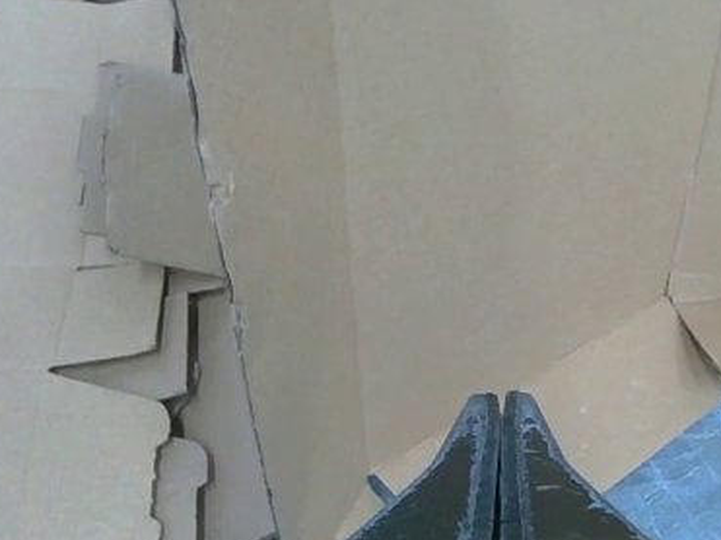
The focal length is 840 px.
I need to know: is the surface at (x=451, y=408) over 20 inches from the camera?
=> no
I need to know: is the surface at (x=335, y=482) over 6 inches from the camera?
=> yes
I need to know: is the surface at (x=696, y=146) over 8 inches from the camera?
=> yes
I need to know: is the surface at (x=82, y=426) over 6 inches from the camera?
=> yes
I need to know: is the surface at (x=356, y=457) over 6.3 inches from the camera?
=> yes
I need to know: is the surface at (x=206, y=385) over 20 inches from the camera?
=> no
